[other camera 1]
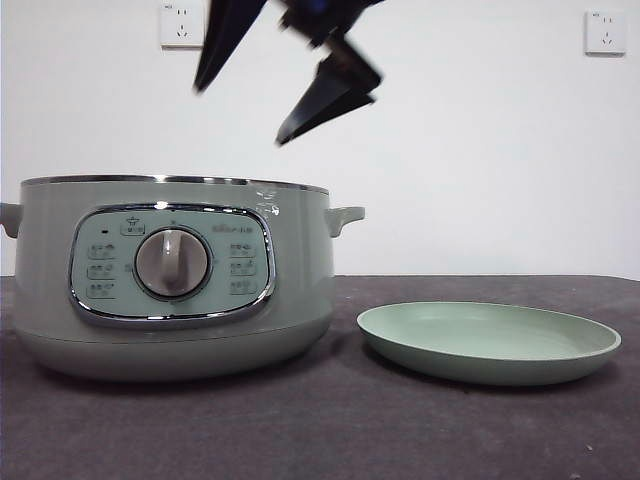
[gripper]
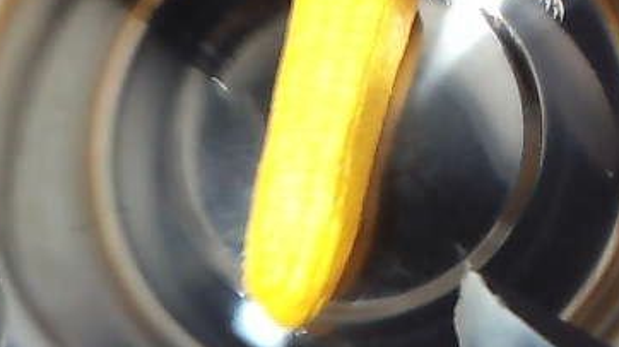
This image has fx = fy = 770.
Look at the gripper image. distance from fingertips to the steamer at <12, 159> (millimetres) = 129
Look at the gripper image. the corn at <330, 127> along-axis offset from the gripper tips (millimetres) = 108
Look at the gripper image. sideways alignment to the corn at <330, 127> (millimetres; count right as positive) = +31
